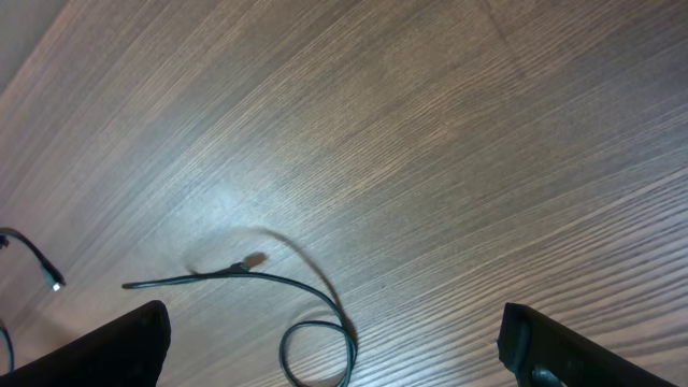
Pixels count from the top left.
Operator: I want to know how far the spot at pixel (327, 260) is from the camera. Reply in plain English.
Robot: About 376 mm.
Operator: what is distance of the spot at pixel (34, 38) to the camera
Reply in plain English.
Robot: 432 mm, roughly.
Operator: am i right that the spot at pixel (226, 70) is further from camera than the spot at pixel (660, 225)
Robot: yes
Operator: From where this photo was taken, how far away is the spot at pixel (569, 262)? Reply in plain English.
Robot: That's 309 mm.
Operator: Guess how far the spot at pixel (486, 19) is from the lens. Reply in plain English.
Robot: Its depth is about 293 mm.
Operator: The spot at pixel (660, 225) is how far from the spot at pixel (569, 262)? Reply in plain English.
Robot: The distance is about 74 mm.
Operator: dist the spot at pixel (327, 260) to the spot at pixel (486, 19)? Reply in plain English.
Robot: Somewhere around 272 mm.
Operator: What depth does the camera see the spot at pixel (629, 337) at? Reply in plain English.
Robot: I'd estimate 306 mm.
